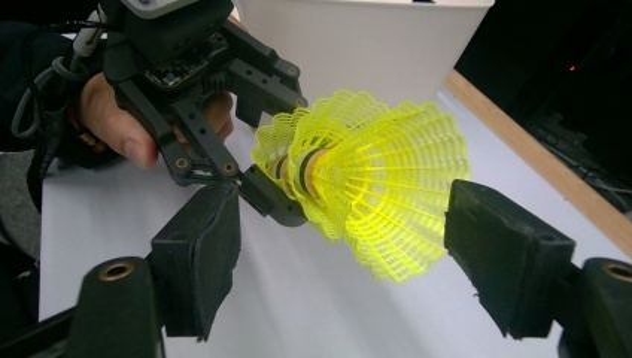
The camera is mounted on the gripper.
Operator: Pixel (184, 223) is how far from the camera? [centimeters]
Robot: approx. 7.0 cm
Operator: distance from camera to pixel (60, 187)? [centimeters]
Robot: approx. 25.6 cm
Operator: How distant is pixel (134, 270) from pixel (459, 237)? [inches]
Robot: approx. 3.2 in
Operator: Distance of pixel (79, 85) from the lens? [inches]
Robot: approx. 7.9 in
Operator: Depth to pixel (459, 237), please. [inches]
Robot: approx. 3.6 in
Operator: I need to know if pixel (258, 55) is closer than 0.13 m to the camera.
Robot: no
